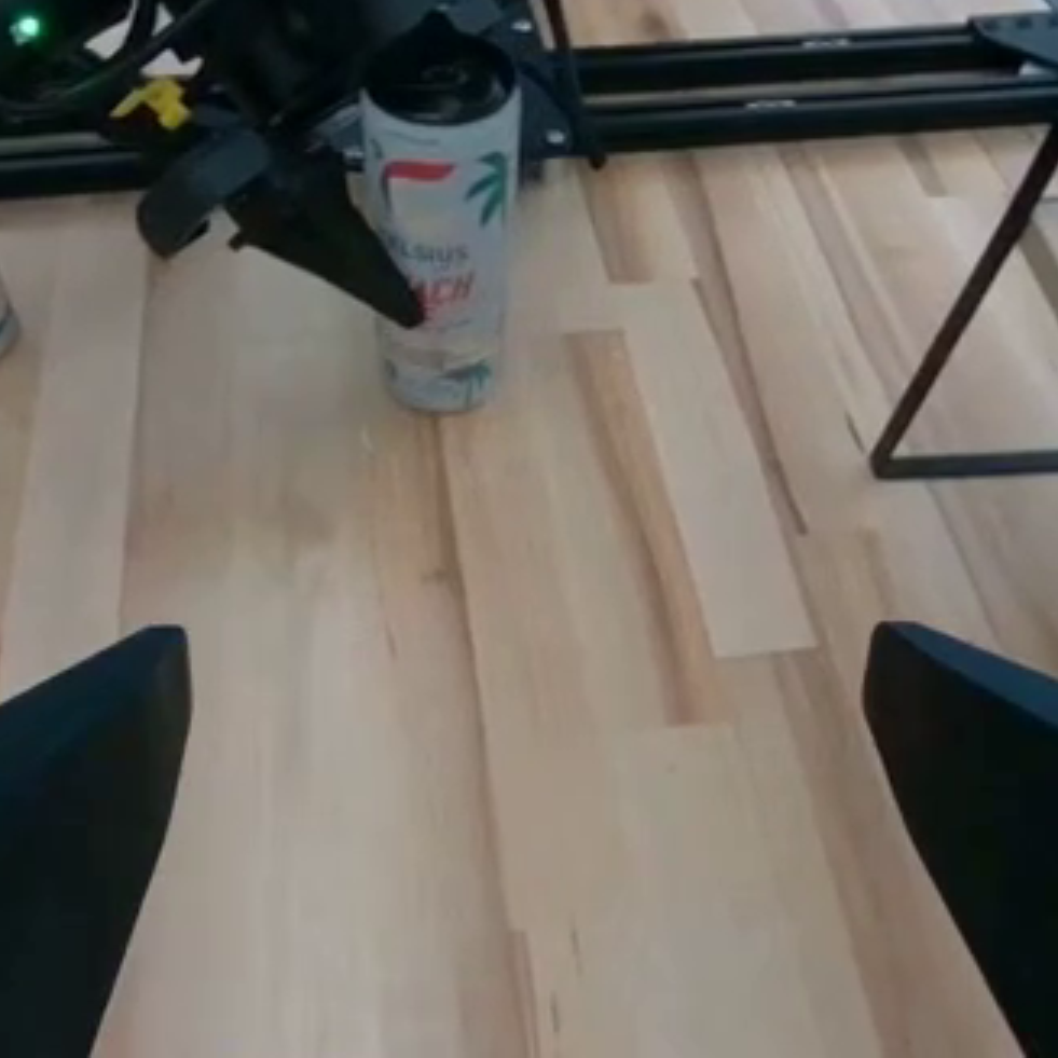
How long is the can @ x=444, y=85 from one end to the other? 16.4 cm.
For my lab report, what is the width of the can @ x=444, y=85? 5.4 cm.
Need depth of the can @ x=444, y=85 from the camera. 36.8 cm.
